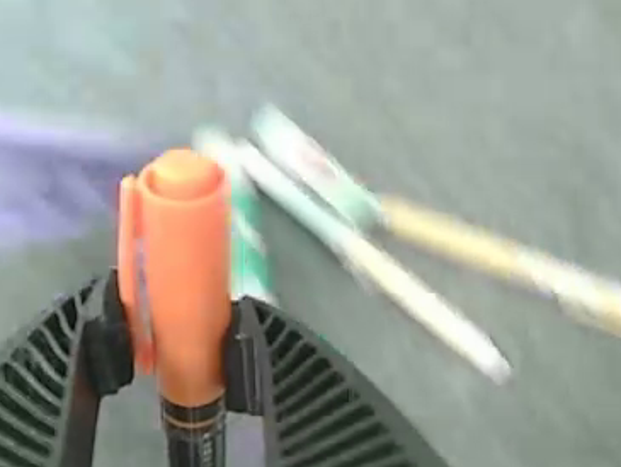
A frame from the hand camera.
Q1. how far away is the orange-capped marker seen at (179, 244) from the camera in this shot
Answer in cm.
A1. 11.3

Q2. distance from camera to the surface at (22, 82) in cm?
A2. 38.8

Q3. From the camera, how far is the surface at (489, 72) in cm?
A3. 39.9

